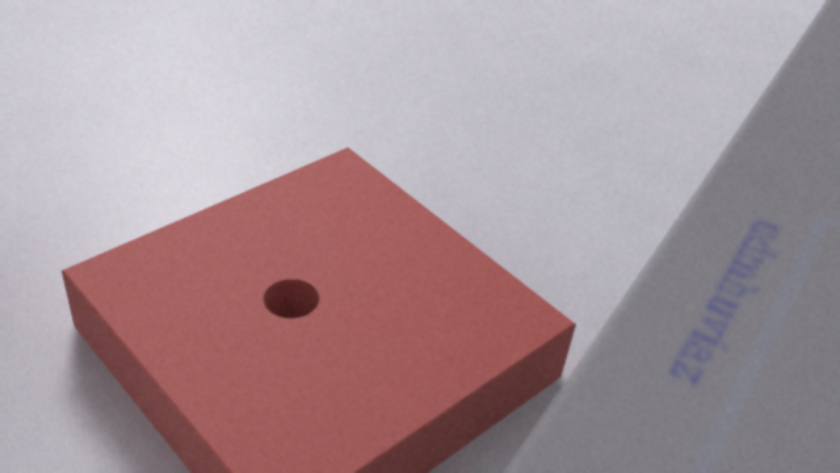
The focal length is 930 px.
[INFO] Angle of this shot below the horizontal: 41 degrees
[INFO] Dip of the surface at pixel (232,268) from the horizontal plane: 0 degrees
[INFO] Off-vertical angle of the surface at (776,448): 90 degrees
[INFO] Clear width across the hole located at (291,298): 1.6 centimeters
